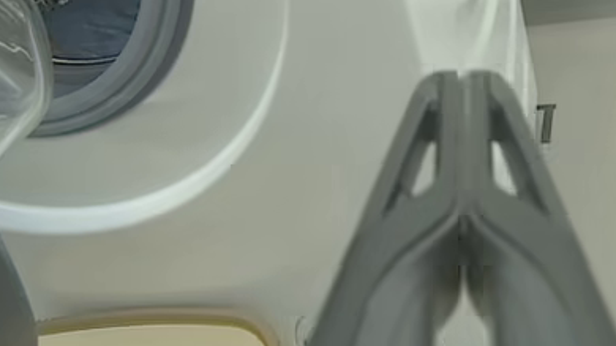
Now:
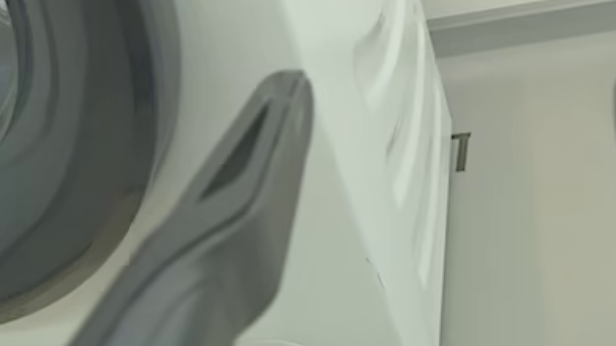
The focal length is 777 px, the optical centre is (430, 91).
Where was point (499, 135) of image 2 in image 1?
[584, 109]
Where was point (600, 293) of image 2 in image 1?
out of view
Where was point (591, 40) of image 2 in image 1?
out of view
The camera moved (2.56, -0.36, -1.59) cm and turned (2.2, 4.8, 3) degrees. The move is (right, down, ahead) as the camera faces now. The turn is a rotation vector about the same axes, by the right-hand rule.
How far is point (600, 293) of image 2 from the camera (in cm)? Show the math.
In image 1: out of view, so can't triangulate
Estimated depth ≈ 71.4 cm
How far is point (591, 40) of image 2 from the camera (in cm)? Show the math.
In image 1: out of view, so can't triangulate
Estimated depth ≈ 116.1 cm
